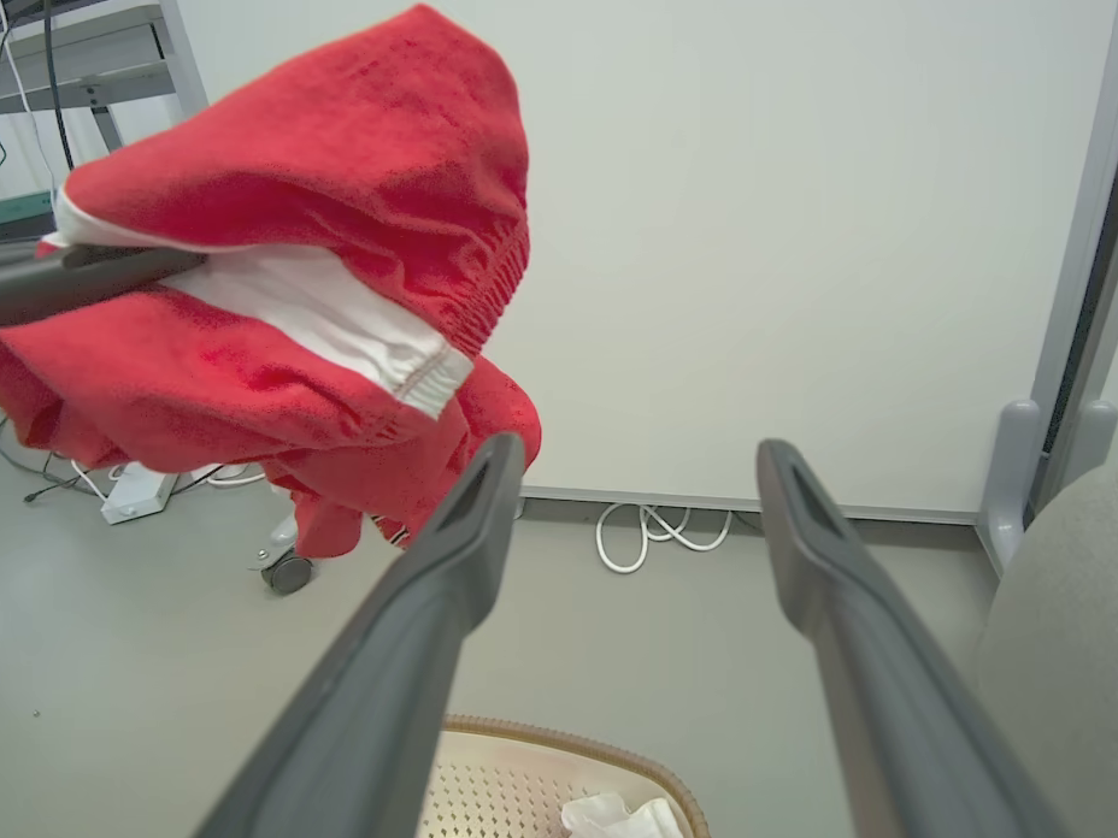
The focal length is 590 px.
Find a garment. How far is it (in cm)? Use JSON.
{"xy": [293, 360], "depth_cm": 13.7}
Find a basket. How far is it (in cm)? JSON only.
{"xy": [512, 769], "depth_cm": 46.3}
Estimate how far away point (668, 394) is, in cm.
75.8
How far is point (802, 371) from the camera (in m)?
0.70
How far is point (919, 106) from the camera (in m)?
0.55
